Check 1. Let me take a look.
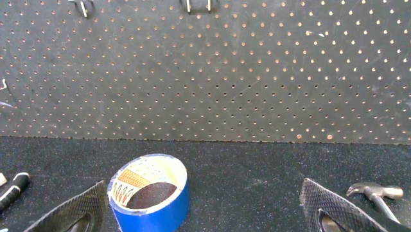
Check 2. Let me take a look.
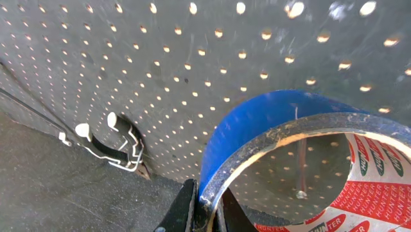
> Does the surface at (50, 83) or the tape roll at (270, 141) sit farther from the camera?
The surface at (50, 83), by depth.
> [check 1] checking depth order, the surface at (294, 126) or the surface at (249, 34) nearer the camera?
The surface at (249, 34).
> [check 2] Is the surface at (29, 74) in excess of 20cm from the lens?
Yep
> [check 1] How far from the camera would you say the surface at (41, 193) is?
Its depth is about 29.3cm.
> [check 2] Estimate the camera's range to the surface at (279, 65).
Depth: 12.2cm.
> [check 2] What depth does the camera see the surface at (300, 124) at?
7.0cm, roughly.
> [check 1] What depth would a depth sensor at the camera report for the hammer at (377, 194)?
It's 26.0cm away.
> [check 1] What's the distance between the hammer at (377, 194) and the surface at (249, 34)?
Approximately 26.6cm.
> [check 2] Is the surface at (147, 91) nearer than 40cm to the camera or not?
Yep
